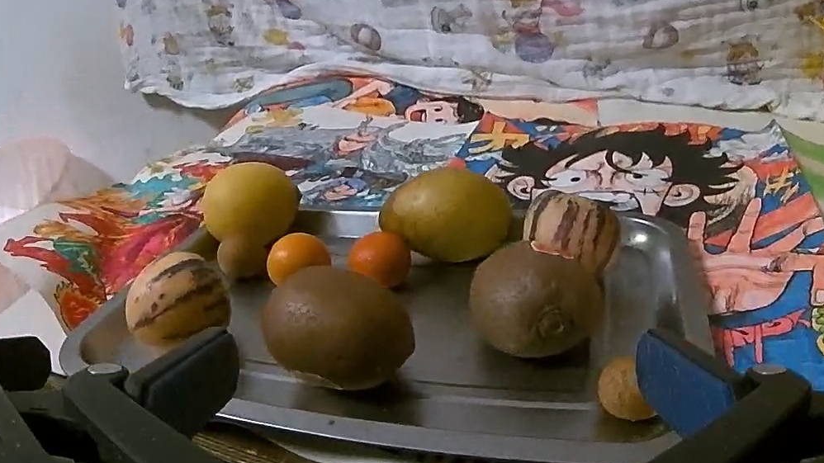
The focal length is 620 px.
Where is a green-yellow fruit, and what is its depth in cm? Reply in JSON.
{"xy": [451, 213], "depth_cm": 33.3}
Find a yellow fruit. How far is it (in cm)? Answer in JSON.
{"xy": [248, 201], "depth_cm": 37.1}
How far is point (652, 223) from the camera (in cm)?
34.9
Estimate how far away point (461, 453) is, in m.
0.200
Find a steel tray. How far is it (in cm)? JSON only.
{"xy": [464, 399], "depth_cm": 24.9}
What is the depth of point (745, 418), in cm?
7.2
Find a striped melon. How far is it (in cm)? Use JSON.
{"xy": [561, 224], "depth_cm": 30.0}
